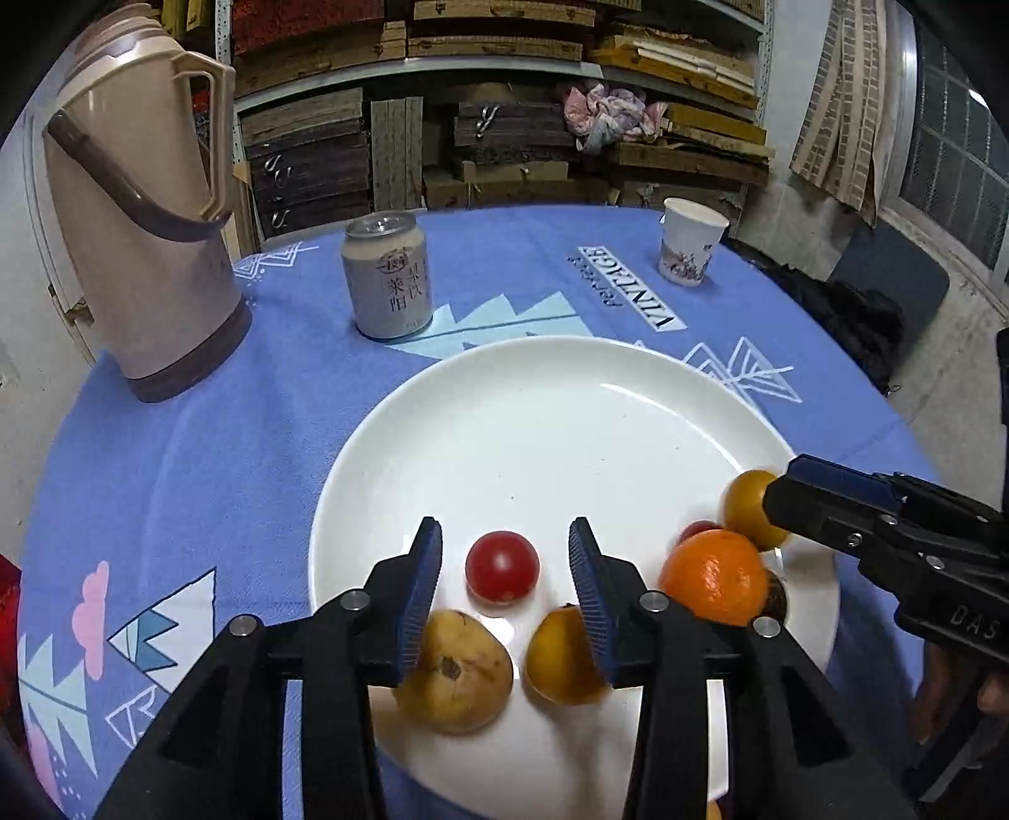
In the horizontal range covered by the brownish-yellow fruit at pixel column 456, row 672 and the paper cup, is the brownish-yellow fruit at pixel column 456, row 672 at the right or left end?
A) right B) left
B
After a pan to centre the orange at pixel column 716, row 576 that goes twice as far as needed, on which side of centre does the orange at pixel column 716, row 576 end up, right or left?
A) right B) left
B
Moving from the brownish-yellow fruit at pixel column 456, row 672 to the paper cup, does the horizontal pixel coordinate increase?
A) yes B) no
A
If the image is covered over from the bottom upward, is the paper cup hidden before the brownish-yellow fruit at pixel column 456, row 672?
A) no B) yes
A
To guide a person at the camera from the yellow-orange fruit at pixel column 559, row 660 to the orange at pixel column 716, row 576, do I say go right or left?
A) left B) right
B
If the gripper always grabs whichever remaining object is closest to the camera, would it grab the orange at pixel column 716, row 576 later than the paper cup?
A) yes B) no
B
